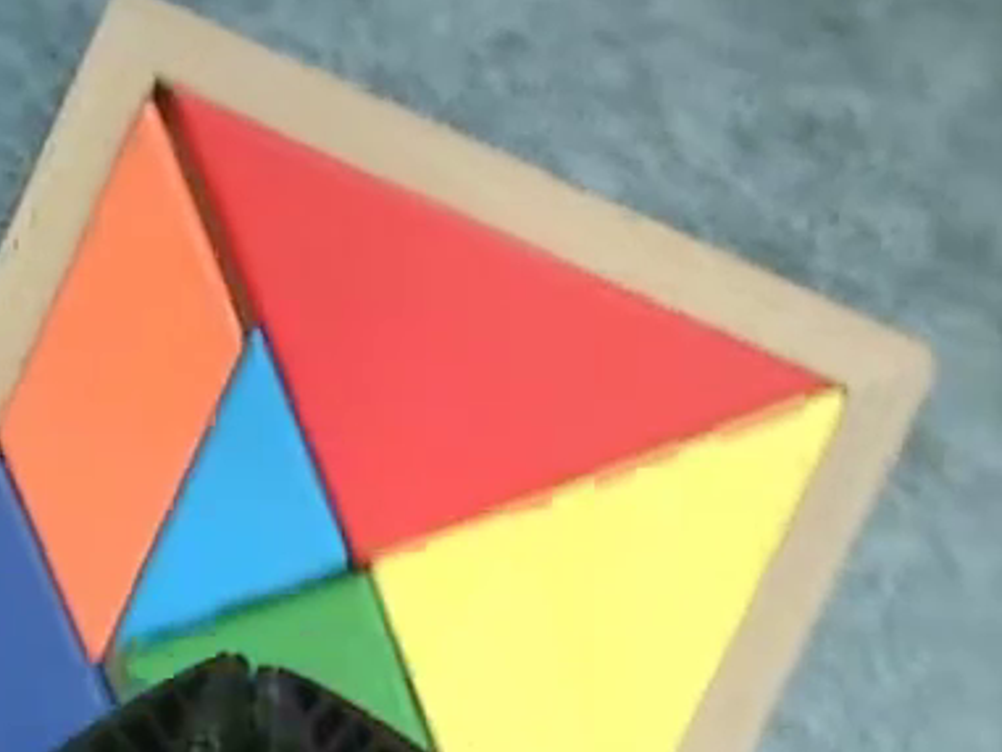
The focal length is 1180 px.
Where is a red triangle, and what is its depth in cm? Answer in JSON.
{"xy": [466, 374], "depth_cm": 15.9}
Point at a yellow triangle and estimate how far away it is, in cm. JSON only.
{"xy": [566, 624], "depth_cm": 16.2}
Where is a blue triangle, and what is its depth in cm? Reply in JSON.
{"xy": [251, 532], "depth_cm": 16.0}
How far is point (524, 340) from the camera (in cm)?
15.9
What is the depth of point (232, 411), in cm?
15.9
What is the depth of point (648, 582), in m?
0.162
